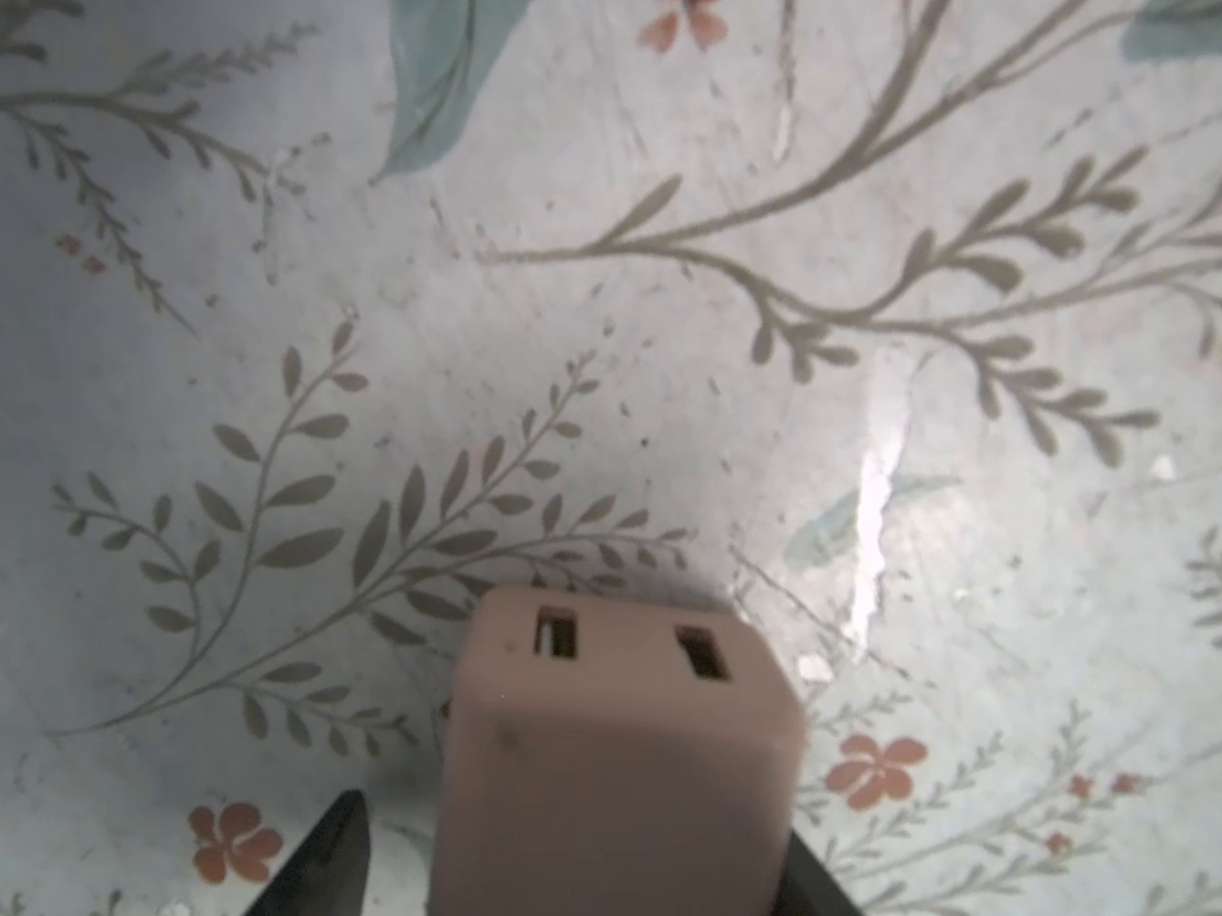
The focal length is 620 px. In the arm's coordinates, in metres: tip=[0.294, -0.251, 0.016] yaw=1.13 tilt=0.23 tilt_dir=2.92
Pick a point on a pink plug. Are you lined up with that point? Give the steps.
Pink plug: pixel (618, 782)
Where the gripper would land: (542, 831)
Offset right in the image ≈ 0.010 m
Offset up in the image ≈ 0.027 m
Image right, in the arm's axes = (cos(yaw), sin(yaw)) = (cos(1.13), sin(1.13)) = (0.427, 0.904)
Image up, in the arm's axes = (-sin(yaw), cos(yaw)) = (-0.904, 0.427)
Move = offset right × image right + offset up × image up = 0.010 × (0.427, 0.904) + 0.027 × (-0.904, 0.427) = (-0.020, 0.021) m
Goal = tip + move = (0.294, -0.251) + (-0.020, 0.021) = (0.274, -0.230) m
Distance to move = √((-0.020)² + 0.021²) = 0.029 m
Lined up (within 0.02 m)? 0.029 ≥ 0.02, so no
